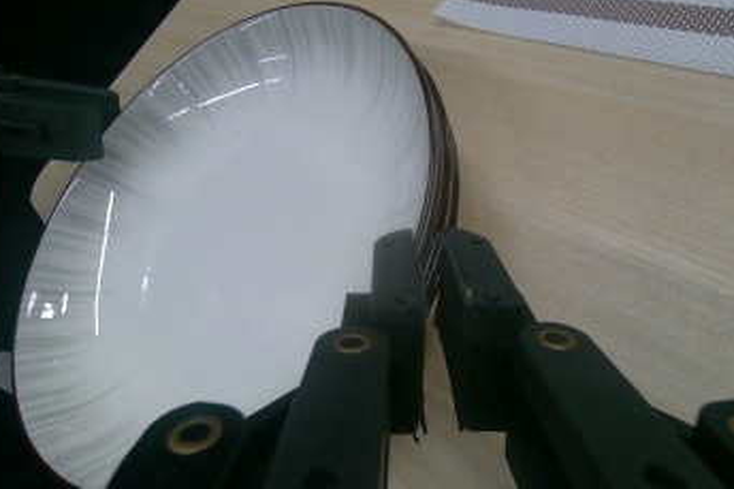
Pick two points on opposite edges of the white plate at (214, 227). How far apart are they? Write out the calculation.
Real span ≈ 19.2 cm
Opposite edges: (34, 444), (397, 38)
Span in pixels = √((397 - 34)² + (444 - 38)²) = 545 px
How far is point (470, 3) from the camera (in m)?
0.21
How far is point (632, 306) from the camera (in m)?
0.13
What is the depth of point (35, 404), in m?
0.17
